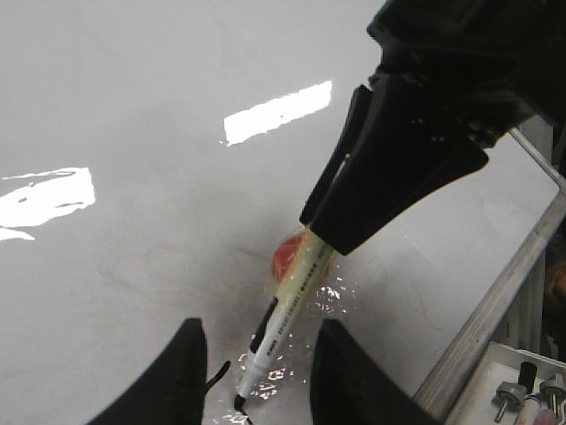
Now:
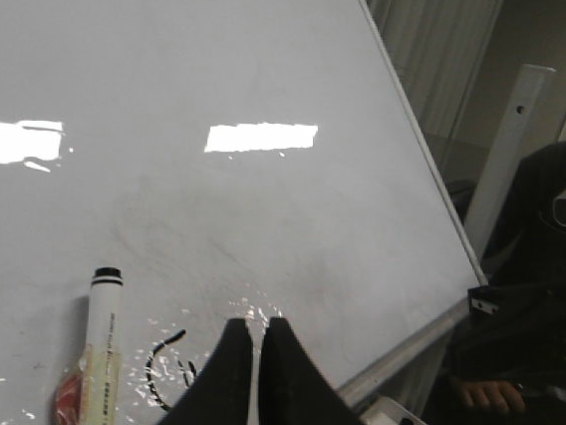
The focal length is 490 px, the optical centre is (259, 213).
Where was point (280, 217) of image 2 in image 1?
[304, 191]
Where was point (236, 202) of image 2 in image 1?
[246, 191]
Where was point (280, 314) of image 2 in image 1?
[335, 304]
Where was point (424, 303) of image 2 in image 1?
[504, 231]
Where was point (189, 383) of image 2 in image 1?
[252, 422]
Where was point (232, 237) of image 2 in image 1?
[254, 233]
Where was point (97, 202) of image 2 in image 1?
[75, 246]
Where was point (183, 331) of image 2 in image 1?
[228, 363]
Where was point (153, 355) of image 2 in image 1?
hidden
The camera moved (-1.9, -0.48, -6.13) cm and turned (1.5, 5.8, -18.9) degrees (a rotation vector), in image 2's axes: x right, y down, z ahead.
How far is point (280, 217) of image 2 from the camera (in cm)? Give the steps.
Match in image 1: (304, 191)
Lens distortion: small
Without the rotation = (304, 191) rotated by (-1.5, -5.8, 18.9) degrees = (258, 211)
Parallax in x = 258 - 280 = -22 px
Pixels from centre = 258 - 259 = -1 px
Depth = (focal length * move right - pixels from centre * move ahead) / parallax = (490 * (-1.9) - (-1) * (-6.13)) / (-22) = (-931 - 6.13) / (-22) = -937.13 / (-22) = 42.6 cm
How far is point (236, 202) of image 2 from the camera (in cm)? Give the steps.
Match in image 1: (246, 191)
Lens distortion: small
Without the rotation = (246, 191) rotated by (-1.5, -5.8, 18.9) degrees = (203, 192)
Parallax in x = 203 - 236 = -33 px
Pixels from centre = 203 - 259 = -56 px
Depth = (focal length * move right - pixels from centre * move ahead) / parallax = (490 * (-1.9) - (-56) * (-6.13)) / (-33) = (-931 - 343.28) / (-33) = -1274.28 / (-33) = 38.6 cm
